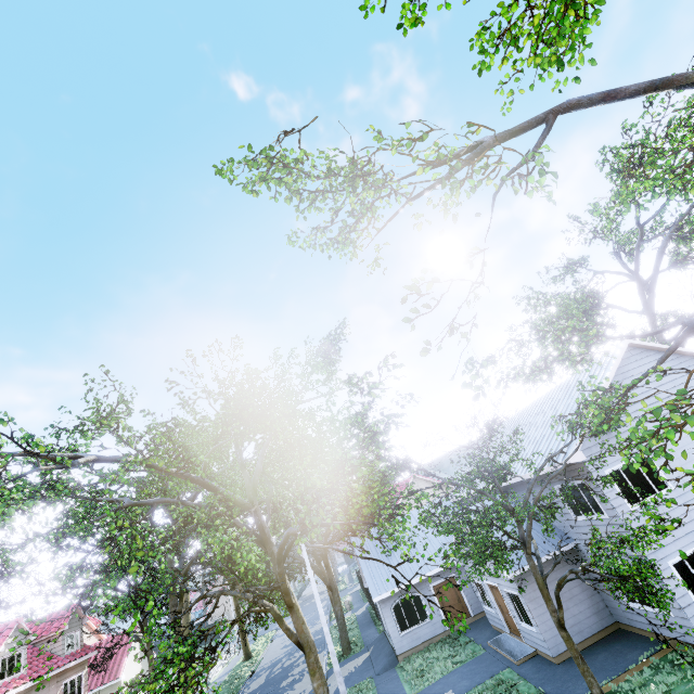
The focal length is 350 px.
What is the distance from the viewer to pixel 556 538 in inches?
580

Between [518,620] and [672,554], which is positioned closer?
[672,554]

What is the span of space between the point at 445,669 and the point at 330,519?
1687cm

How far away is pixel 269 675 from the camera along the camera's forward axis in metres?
27.4

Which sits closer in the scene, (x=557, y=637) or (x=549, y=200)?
(x=549, y=200)

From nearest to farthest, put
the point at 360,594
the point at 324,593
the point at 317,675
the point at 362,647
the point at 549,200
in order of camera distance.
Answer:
the point at 549,200
the point at 317,675
the point at 362,647
the point at 360,594
the point at 324,593

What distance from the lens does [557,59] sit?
626 centimetres

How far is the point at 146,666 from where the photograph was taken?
36094mm

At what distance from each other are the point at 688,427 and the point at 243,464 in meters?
17.2

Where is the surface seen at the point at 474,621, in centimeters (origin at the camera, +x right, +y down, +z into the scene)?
(732, 1578, 1992)

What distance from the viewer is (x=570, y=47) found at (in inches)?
252

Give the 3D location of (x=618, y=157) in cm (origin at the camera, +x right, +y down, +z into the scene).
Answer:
(1804, -1257, 2305)

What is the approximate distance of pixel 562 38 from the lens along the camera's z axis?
5.89 meters

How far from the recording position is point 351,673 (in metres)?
20.5

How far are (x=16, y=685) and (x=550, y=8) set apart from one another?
112 ft

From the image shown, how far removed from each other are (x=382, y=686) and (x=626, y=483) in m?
15.4

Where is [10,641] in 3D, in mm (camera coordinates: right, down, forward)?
(-18466, 16147, 19031)

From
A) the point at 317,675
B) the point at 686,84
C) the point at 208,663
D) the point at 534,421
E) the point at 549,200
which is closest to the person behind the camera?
the point at 549,200

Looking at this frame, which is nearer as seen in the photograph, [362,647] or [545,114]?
[545,114]

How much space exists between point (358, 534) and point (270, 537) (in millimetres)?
5075

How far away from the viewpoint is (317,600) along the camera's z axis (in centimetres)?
1855

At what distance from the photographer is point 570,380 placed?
712 inches

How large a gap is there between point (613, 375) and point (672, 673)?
9420mm
